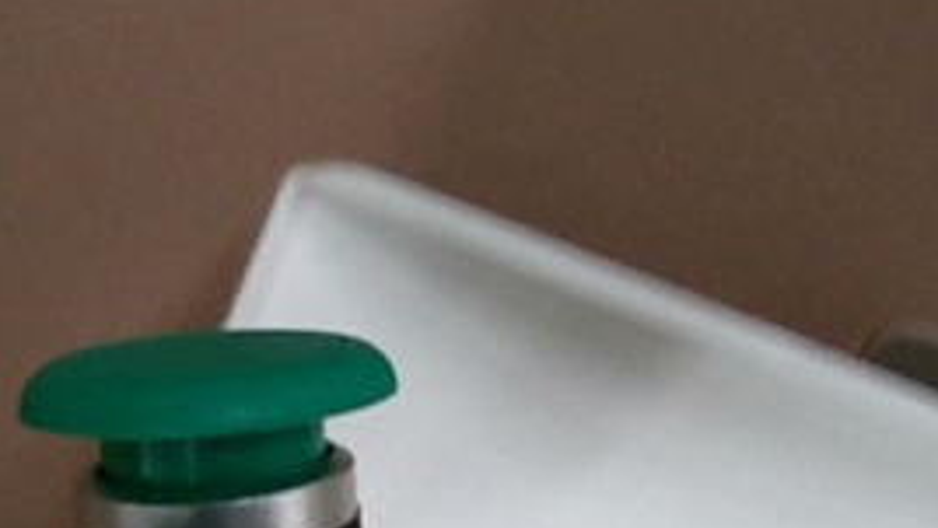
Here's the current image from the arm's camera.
Can u tell how long the green-capped button at (201, 414) is
I need it in centimetres. Number only.

3.4

